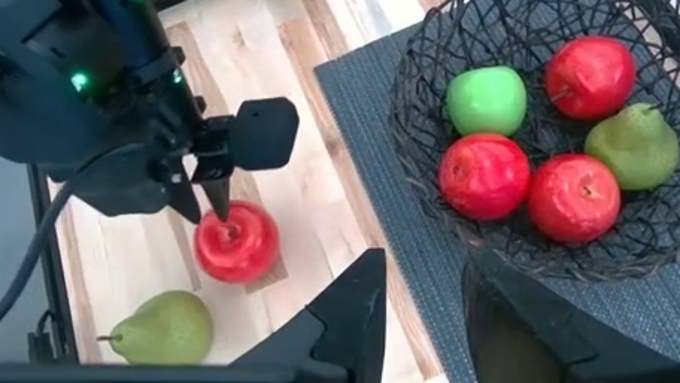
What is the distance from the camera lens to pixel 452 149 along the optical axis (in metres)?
0.441

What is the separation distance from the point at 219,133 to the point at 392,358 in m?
0.267

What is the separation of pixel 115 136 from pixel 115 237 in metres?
0.308

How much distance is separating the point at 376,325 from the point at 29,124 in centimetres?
24.4

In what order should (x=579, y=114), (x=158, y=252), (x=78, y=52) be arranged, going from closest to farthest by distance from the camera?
(x=78, y=52), (x=579, y=114), (x=158, y=252)

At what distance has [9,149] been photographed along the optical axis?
26.8cm

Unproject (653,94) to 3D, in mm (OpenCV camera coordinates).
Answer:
(334, -103, 487)

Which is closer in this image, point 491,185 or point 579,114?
point 491,185

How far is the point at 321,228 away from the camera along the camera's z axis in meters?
0.525

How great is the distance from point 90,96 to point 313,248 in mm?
304

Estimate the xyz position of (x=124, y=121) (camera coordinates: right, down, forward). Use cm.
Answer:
(-12.7, -4.2, 29.7)

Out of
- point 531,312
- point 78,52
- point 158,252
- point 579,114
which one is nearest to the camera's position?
point 531,312

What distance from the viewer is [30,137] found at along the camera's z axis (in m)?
0.262

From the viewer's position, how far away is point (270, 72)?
0.607 m

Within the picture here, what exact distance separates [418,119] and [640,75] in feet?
0.816

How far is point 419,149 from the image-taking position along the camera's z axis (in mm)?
507

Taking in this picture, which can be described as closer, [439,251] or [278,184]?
[439,251]

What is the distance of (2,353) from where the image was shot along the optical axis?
540 mm

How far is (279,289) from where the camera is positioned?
1.675 ft

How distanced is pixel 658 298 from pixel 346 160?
1.127 ft

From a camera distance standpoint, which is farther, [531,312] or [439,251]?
[439,251]

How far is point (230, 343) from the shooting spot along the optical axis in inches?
19.73

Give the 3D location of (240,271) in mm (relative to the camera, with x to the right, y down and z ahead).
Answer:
(-92, 76, 466)
